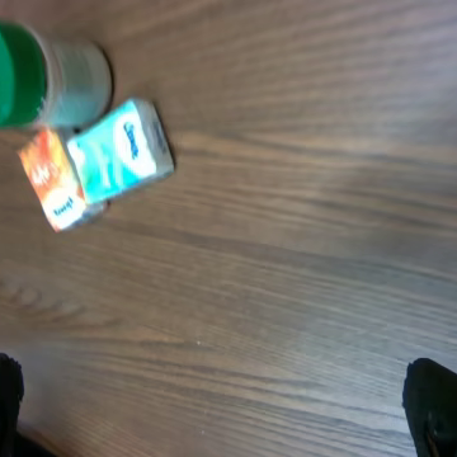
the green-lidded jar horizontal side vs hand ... Left
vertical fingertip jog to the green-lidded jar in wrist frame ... Up 4.8 centimeters
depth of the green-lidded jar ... 25.1 centimeters
